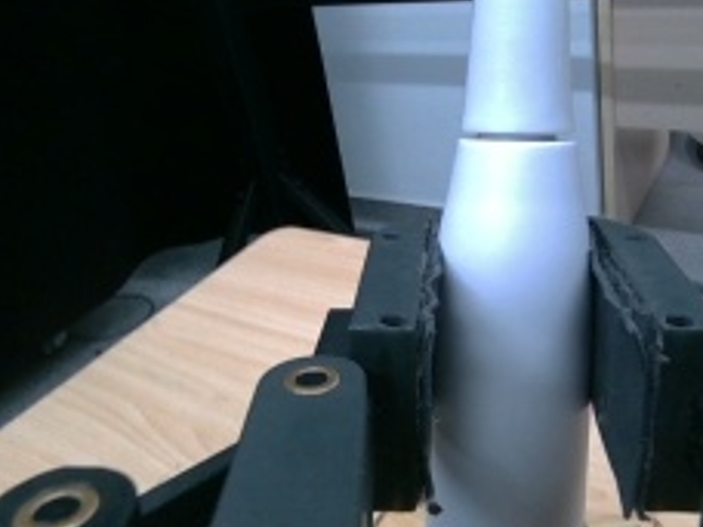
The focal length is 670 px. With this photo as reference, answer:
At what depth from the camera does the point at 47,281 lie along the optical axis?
1.458 metres

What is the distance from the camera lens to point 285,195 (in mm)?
1627

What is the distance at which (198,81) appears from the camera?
1.581 m

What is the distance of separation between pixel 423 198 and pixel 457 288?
1.713m

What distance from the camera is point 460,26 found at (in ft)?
4.804

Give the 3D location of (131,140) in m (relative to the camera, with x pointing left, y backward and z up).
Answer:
(0.462, -1.503, 0.265)

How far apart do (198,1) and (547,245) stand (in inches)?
57.82

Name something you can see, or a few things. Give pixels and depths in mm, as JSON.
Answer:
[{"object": "toothbrush", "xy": [510, 325], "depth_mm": 91}]

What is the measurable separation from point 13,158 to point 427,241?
139.9 cm

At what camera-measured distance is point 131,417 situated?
479 mm

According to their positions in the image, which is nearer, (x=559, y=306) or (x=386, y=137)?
(x=559, y=306)

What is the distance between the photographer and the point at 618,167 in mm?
1474

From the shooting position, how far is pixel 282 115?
155.8 centimetres

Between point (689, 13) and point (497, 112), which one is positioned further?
point (689, 13)

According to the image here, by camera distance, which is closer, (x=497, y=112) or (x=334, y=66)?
(x=497, y=112)

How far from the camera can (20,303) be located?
56.06 inches

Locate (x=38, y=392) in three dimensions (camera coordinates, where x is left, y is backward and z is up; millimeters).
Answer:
(654, -1549, -273)

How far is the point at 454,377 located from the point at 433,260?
17 mm
